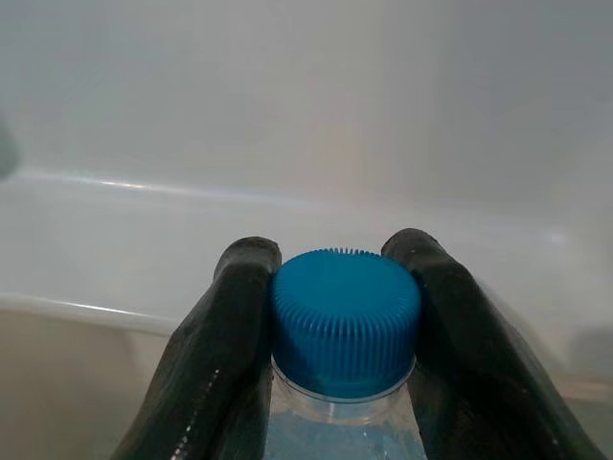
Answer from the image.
The image puts the blue ribbed cap at (344, 321) at a depth of 0.067 meters.
The image puts pixel (323, 275) at a depth of 0.077 meters.
The image puts pixel (282, 380) at a depth of 0.076 meters.
The image puts pixel (238, 272) at a depth of 0.075 meters.
The image puts pixel (269, 360) at a depth of 0.070 meters.
The image puts pixel (226, 337) at a depth of 0.061 meters.
